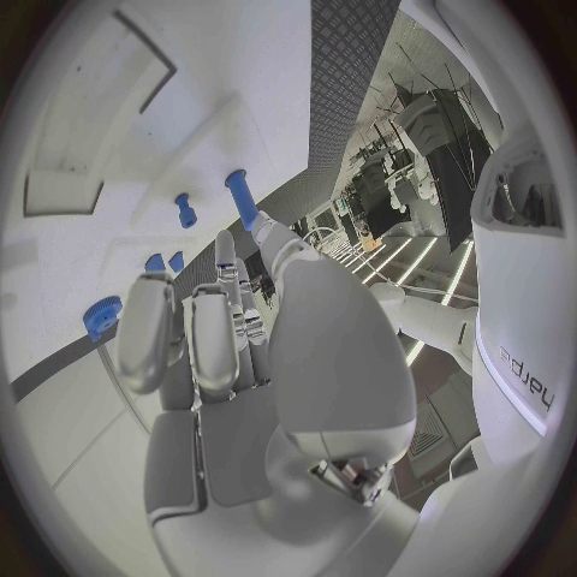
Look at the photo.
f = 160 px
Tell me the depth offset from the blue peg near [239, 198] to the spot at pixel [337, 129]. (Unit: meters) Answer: Approx. 0.030 m
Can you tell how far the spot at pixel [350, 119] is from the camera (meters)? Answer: Approx. 0.141 m
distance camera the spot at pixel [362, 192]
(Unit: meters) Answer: Approx. 2.236 m
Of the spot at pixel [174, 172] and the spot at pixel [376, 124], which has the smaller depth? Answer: The spot at pixel [174, 172]
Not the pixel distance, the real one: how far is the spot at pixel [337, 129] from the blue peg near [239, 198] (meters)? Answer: Approx. 0.138 m
